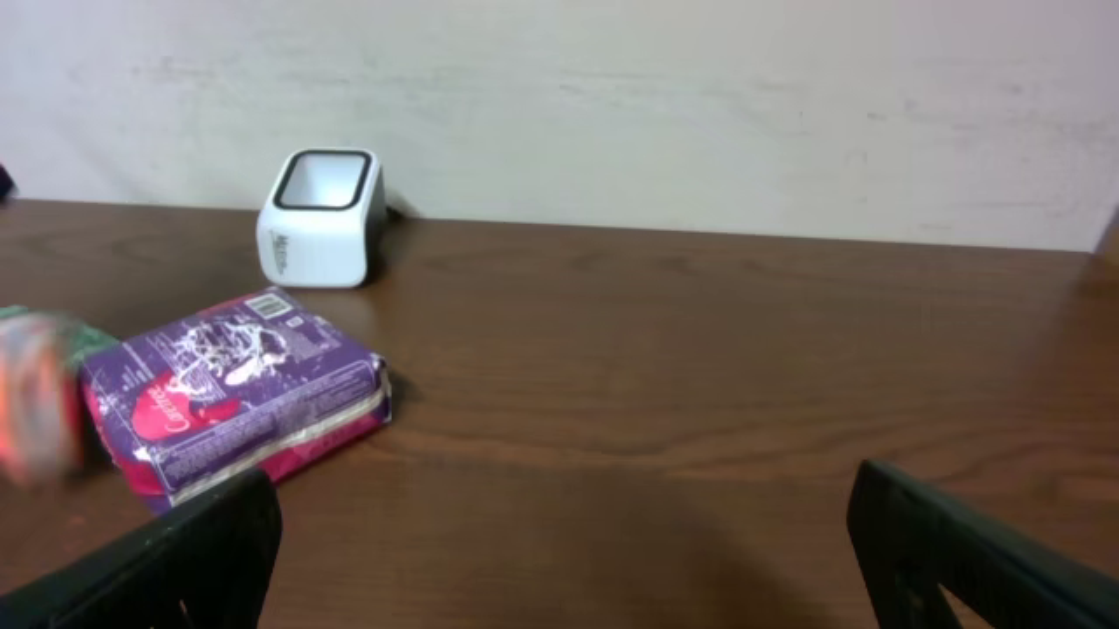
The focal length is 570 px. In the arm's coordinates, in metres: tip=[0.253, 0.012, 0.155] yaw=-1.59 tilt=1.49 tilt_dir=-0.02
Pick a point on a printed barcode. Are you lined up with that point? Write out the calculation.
Printed barcode: pixel (270, 306)
Where the gripper would land if it went straight down: below the picture
Gap right in the picture: about -0.178 m
Gap up in the picture: about 0.240 m
Picture right, in the arm's axes = (cos(yaw), sin(yaw)) = (cos(-1.59), sin(-1.59)) = (-0.019, -1.000)
Picture up, in the arm's axes = (-sin(yaw), cos(yaw)) = (1.000, -0.019)
Move = gap right * picture right + gap up * picture up = -0.178 * (-0.019, -1.000) + 0.240 * (1.000, -0.019) = (0.243, 0.173) m
New position = tip + move = (0.253, 0.012) + (0.243, 0.173) = (0.496, 0.185) m
Length of the move = sqrt(0.243^2 + 0.173^2) = 0.298 m
Lined up (within 0.02 m)? 0.298 >= 0.02, so no
